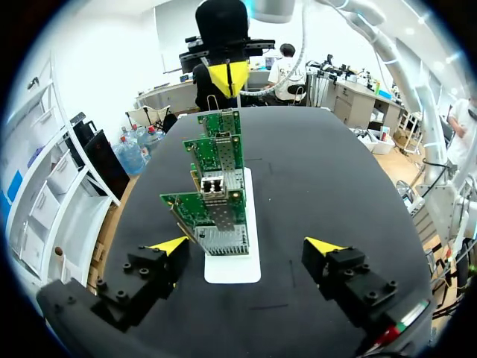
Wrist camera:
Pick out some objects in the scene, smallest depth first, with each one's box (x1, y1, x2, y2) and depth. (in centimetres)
green circuit board: [160, 189, 246, 230], 12.0 cm
green circuit board: [183, 135, 244, 173], 17.2 cm
green circuit board: [198, 110, 241, 137], 21.7 cm
clear plastic water bottle: [145, 125, 164, 155], 134.4 cm
white desk: [334, 81, 404, 135], 135.0 cm
clear plastic water bottle: [121, 136, 145, 175], 136.4 cm
white storage bin: [350, 128, 378, 151], 144.3 cm
clear plastic water bottle: [136, 127, 151, 161], 147.0 cm

